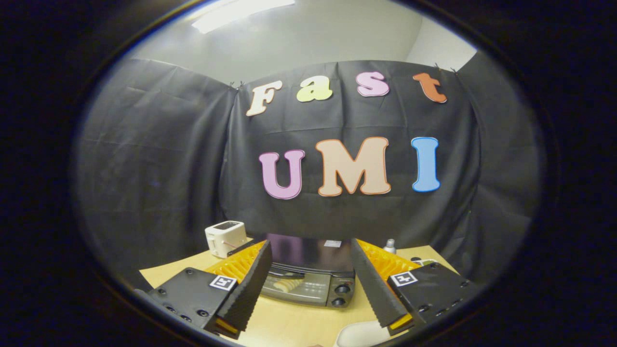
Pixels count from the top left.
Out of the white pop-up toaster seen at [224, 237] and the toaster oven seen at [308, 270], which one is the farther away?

white pop-up toaster

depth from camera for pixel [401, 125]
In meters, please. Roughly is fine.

0.69

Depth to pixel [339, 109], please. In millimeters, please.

790

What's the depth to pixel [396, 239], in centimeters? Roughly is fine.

73

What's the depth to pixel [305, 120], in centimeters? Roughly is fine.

85

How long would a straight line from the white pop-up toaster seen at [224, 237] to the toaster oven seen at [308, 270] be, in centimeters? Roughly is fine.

48

